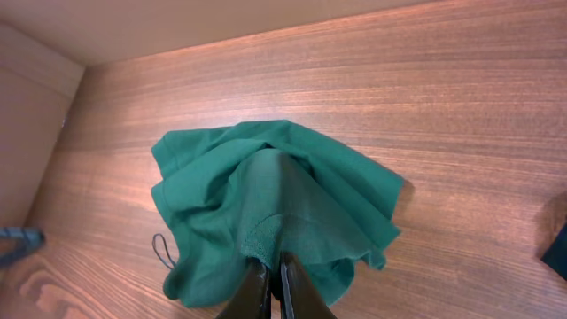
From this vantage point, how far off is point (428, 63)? About 15.7 inches
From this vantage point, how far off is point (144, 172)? About 24.2 inches
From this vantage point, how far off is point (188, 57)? About 26.1 inches
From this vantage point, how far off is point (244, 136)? About 18.9 inches
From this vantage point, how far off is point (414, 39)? About 16.4 inches
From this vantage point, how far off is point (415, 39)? About 16.4 inches
